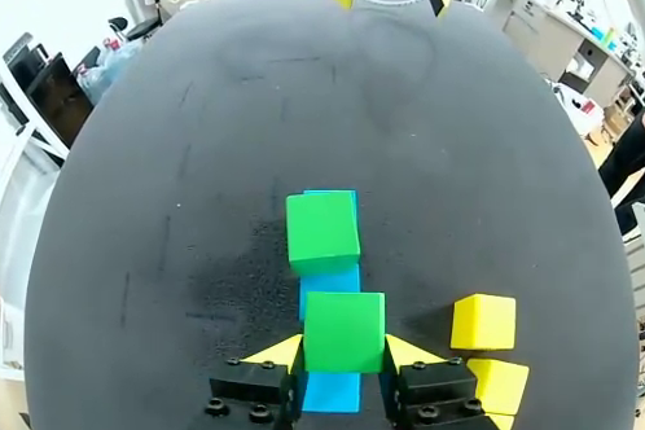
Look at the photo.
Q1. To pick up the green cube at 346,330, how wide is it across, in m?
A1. 0.03 metres.

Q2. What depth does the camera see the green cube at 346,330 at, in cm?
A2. 10 centimetres.

